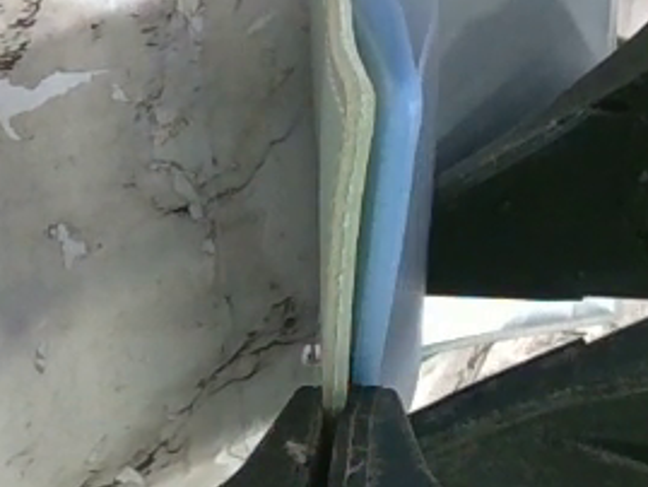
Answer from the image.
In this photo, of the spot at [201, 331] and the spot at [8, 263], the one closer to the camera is the spot at [8, 263].
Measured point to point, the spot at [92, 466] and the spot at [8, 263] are 4.5 centimetres apart.
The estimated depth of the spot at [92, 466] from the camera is 18.9 centimetres.
